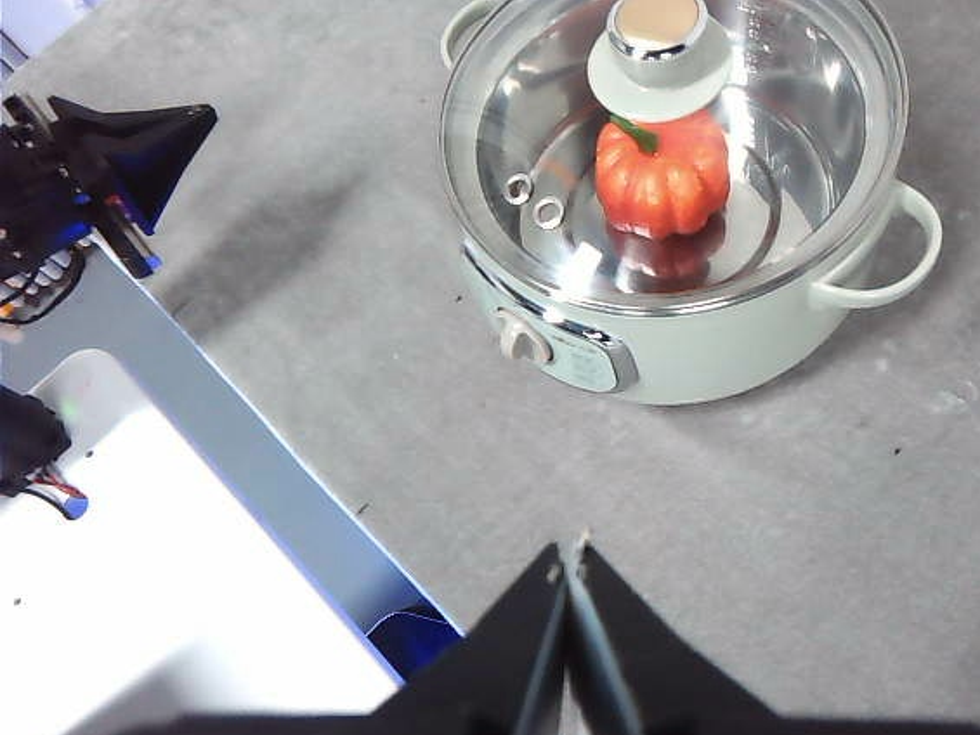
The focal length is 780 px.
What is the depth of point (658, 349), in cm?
39.9
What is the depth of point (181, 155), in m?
0.495
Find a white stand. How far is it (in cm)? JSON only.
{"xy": [139, 571], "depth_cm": 53.6}
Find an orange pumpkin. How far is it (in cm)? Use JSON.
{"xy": [665, 175], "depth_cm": 42.1}
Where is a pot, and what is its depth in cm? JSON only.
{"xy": [729, 345], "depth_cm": 40.0}
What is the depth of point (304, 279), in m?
0.571
